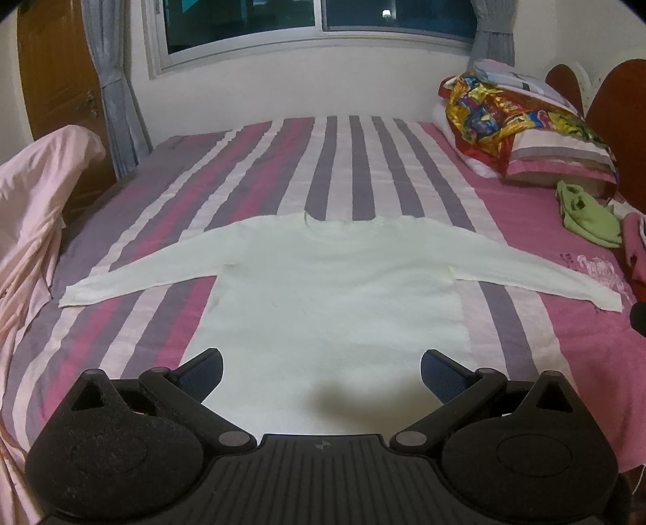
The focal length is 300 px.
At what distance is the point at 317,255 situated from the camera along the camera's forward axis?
0.522m

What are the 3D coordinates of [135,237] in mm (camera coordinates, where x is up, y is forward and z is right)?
(106, 631, -460)

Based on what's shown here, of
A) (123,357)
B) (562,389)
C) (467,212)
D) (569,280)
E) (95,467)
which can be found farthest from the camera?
(467,212)

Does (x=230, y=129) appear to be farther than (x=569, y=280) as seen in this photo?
Yes

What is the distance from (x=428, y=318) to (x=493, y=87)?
870mm

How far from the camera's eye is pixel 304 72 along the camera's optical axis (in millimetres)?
1182

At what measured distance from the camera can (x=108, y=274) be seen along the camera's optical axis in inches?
20.86

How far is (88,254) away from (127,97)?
3.636 ft

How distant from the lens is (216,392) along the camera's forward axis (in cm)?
33.0

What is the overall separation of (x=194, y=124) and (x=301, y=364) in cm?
149.8

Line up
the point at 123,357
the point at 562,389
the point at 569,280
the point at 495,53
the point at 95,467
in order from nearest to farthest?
the point at 95,467
the point at 562,389
the point at 123,357
the point at 569,280
the point at 495,53

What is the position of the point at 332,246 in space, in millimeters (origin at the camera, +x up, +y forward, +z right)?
(61, 537, 17)

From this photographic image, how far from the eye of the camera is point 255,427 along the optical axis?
29.9 cm

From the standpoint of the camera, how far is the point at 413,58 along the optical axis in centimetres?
109.5

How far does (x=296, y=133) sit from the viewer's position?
1.139 meters

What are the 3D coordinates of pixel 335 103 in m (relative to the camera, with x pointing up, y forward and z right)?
(0.860, 1.283, 0.057)

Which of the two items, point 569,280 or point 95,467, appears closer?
point 95,467

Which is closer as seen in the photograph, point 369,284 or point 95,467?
point 95,467

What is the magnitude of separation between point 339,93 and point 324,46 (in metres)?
0.259

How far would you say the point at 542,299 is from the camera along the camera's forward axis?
0.413m

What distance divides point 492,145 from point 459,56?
2.604 feet

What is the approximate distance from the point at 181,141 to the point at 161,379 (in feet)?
4.948

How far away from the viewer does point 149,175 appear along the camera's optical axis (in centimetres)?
94.7
